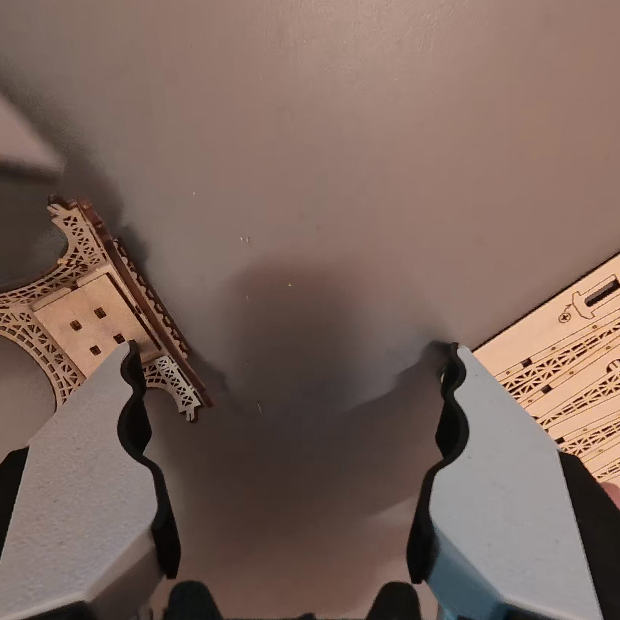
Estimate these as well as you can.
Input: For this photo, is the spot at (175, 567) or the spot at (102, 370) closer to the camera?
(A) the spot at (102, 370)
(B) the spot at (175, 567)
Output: (B) the spot at (175, 567)
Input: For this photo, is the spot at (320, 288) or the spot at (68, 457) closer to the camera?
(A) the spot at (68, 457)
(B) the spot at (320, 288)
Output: (A) the spot at (68, 457)
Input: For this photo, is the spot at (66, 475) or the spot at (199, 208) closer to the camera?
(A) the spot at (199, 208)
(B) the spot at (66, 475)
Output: (B) the spot at (66, 475)
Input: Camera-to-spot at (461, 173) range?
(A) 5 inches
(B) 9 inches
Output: (A) 5 inches
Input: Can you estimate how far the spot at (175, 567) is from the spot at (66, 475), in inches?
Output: 1 inch.
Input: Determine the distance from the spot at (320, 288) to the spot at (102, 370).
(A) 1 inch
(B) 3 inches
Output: (B) 3 inches
